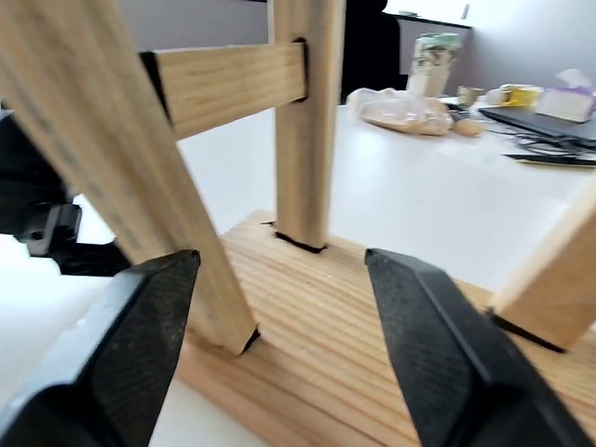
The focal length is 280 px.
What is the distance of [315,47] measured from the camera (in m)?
0.155

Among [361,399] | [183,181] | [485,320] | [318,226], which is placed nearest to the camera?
[485,320]

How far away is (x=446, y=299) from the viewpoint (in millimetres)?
63

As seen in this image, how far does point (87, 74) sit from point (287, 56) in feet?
0.340

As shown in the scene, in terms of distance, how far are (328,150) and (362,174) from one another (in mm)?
179

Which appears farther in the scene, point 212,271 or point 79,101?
point 212,271

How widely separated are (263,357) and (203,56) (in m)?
0.144

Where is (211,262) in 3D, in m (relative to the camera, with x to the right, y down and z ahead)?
(-0.035, 0.010, 0.122)

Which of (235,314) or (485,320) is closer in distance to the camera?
(485,320)

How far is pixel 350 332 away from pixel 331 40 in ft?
0.543

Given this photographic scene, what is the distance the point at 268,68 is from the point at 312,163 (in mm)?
69

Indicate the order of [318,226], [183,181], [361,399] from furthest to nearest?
[318,226] → [361,399] → [183,181]

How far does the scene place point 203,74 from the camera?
4.36 inches

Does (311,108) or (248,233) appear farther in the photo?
(248,233)

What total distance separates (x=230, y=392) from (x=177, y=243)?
0.269ft

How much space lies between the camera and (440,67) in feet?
1.849

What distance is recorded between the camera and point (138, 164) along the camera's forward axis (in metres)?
0.090

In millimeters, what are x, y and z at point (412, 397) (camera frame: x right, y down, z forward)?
(30, 40, 72)

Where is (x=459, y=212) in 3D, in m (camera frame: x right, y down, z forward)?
(0.177, -0.029, 0.301)

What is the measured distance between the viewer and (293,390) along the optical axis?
0.142m

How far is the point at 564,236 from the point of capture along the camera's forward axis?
0.494 ft

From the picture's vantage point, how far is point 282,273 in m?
0.209

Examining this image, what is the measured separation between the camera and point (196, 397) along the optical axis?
5.43 inches
